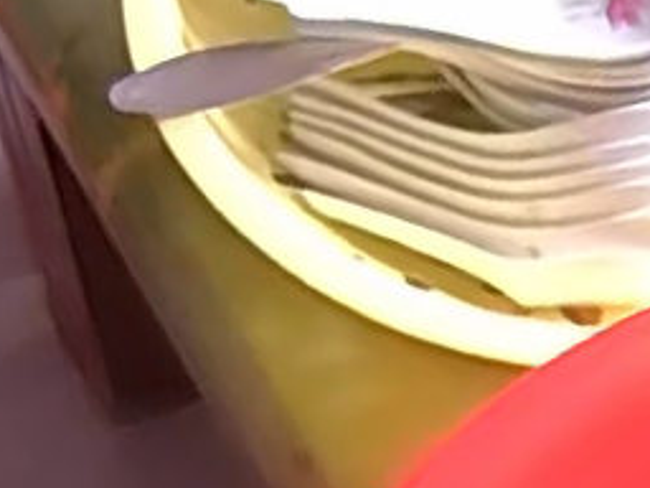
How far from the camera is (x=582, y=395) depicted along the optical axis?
1.173 feet

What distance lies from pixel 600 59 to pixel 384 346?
10.1 centimetres

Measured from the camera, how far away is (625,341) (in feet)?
1.179

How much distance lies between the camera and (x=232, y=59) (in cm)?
43.3

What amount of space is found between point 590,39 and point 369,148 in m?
0.073

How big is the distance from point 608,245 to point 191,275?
12.6 centimetres

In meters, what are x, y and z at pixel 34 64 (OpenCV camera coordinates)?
(-0.096, -0.059, 0.532)

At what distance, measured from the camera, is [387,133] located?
0.465 m

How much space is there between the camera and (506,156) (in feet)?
1.466

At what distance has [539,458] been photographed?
0.357 m

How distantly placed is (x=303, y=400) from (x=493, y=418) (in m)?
0.111

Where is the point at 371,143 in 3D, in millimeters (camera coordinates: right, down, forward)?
(14, -29, 465)

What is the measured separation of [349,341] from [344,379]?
0.011 meters

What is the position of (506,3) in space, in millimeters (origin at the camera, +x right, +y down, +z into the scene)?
(51, -68, 445)

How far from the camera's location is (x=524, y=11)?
0.444 m

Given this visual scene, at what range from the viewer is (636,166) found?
433mm

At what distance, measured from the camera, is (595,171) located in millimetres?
437
